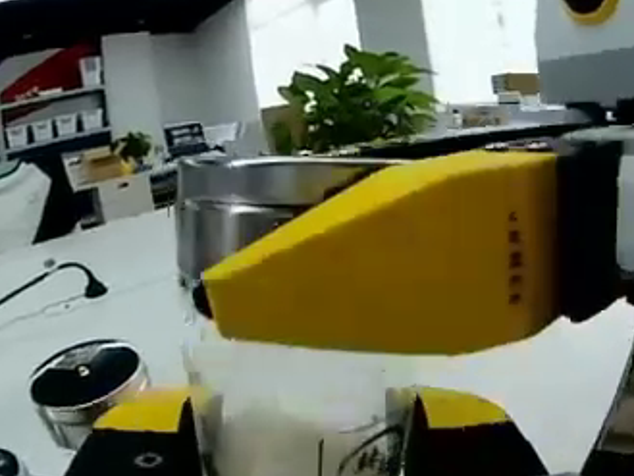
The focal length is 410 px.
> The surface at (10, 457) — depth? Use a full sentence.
The surface at (10, 457) appears at a camera distance of 11.9 centimetres.
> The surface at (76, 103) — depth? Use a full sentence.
The surface at (76, 103) appears at a camera distance of 405.8 centimetres.
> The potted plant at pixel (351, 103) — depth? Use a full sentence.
The potted plant at pixel (351, 103) appears at a camera distance of 83.6 centimetres.
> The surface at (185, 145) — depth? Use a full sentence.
The surface at (185, 145) appears at a camera distance of 316.8 centimetres.
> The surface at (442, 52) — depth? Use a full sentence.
The surface at (442, 52) appears at a camera distance of 231.9 centimetres.
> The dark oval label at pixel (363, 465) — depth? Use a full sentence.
The dark oval label at pixel (363, 465) appears at a camera distance of 7.9 centimetres.
